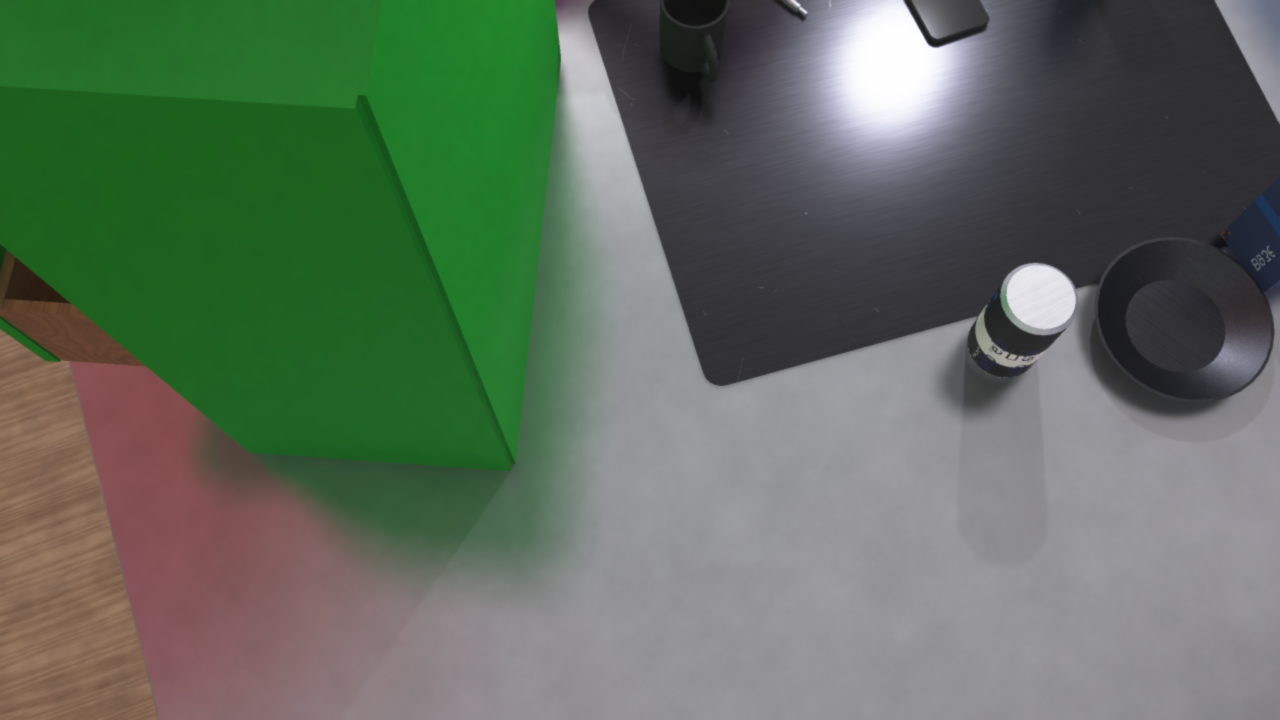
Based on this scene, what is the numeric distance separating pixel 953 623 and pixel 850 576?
0.10m

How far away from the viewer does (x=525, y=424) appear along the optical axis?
1121 millimetres

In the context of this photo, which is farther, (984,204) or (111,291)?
(984,204)

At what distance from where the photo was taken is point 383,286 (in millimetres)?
702

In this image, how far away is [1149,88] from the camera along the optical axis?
123.3cm

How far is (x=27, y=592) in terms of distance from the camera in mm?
1930

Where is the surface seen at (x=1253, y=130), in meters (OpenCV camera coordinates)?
(0.614, -0.230, 1.216)

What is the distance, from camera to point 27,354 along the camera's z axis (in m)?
2.06

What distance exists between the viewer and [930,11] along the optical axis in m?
1.25

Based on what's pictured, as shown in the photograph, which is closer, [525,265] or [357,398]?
[357,398]

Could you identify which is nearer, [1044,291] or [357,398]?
[357,398]

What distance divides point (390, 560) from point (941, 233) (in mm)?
605

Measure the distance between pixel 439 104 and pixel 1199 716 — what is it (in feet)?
2.69

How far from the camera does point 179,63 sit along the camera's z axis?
1.713 ft

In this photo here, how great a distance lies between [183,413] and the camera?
1.13 metres

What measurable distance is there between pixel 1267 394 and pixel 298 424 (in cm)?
87.4

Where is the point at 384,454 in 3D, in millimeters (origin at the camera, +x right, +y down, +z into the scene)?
(-228, 84, 1082)
